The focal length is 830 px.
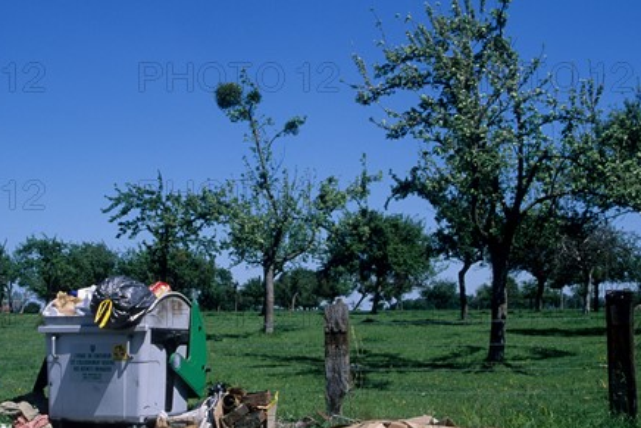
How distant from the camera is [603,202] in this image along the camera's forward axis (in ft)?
65.0

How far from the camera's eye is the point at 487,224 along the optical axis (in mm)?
20018

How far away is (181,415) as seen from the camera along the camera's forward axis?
29.8 ft

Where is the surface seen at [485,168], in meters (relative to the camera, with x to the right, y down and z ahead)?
(3.63, -1.00, 18.44)

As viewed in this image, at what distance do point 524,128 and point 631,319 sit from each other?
38.7ft

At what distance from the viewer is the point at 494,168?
61.5 ft

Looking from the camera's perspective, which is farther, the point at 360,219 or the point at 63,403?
the point at 360,219

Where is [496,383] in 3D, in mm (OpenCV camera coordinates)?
(3119, 3007, 14806)

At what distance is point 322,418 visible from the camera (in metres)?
9.01

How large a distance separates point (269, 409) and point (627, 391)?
3696mm

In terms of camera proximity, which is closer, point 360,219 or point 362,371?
point 362,371

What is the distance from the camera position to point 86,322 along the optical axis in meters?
9.47

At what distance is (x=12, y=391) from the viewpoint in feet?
42.3

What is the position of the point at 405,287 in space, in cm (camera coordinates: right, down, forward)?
(788, 687, 7761)

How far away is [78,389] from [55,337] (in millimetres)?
729

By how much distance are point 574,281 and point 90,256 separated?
4039cm

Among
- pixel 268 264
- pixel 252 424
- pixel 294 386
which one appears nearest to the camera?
pixel 252 424

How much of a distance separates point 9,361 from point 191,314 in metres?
11.3

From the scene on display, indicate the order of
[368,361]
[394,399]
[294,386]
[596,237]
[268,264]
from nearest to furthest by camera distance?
[394,399] < [294,386] < [368,361] < [268,264] < [596,237]

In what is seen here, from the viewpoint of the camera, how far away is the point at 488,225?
2005 centimetres

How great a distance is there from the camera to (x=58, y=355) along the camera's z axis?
9.59 meters

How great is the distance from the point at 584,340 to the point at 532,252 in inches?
1315

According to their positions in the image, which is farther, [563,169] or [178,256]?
[178,256]
